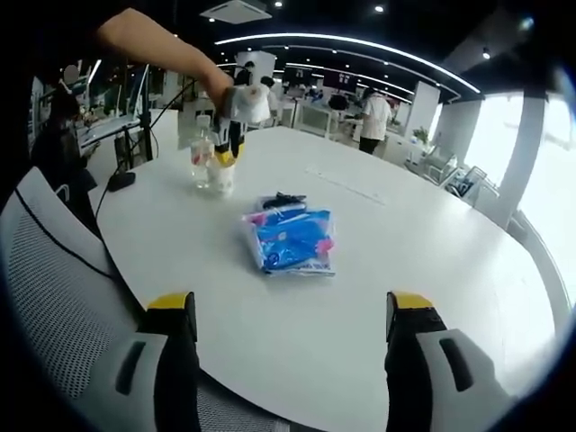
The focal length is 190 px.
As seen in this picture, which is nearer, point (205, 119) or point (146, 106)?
point (205, 119)

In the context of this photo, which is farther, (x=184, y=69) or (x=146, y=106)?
(x=146, y=106)

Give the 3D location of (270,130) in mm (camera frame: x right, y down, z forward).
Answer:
(-120, -472, 1027)

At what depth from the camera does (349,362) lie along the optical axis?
6.92 inches

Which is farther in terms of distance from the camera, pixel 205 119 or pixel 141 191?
pixel 141 191

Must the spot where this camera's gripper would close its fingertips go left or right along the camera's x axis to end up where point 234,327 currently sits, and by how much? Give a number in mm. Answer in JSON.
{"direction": "left", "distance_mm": 82}

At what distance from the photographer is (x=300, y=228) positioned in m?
0.30

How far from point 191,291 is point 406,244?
449mm

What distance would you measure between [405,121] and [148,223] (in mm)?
6086

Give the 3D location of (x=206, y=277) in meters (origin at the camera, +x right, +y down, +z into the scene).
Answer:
(-0.124, 0.096, 0.249)

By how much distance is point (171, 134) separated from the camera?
1658 millimetres

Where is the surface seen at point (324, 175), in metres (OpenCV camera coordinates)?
(0.110, -0.121, 0.617)

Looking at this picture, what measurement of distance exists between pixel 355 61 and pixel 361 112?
142.14 inches

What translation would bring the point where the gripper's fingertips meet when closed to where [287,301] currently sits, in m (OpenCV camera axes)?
(-0.016, 0.068, 0.117)

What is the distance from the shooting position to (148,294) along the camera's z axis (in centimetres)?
19.6

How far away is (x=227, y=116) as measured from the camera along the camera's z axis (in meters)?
0.29

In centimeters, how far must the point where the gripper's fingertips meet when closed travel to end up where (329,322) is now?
14.1

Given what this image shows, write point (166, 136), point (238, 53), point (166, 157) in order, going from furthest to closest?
point (238, 53)
point (166, 136)
point (166, 157)

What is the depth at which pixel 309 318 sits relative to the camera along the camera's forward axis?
22.7 cm

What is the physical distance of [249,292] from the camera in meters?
0.25

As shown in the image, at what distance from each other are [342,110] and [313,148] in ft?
6.00

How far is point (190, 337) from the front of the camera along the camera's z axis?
69 mm

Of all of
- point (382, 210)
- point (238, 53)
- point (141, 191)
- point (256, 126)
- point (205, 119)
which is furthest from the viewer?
point (238, 53)

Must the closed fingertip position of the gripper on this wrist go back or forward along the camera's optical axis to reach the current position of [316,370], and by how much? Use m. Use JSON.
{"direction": "forward", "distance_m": 0.038}

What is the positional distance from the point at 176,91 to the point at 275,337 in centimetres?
657.1

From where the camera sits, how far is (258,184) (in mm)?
499

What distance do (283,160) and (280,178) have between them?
14.8cm
